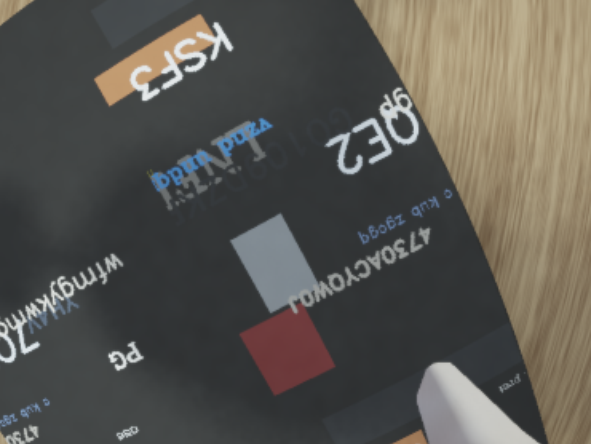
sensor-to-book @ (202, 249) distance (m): 0.137
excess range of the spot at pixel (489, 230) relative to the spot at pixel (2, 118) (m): 0.020
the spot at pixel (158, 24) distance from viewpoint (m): 0.130
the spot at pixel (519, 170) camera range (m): 0.150
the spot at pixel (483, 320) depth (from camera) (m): 0.142
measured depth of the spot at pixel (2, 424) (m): 0.140
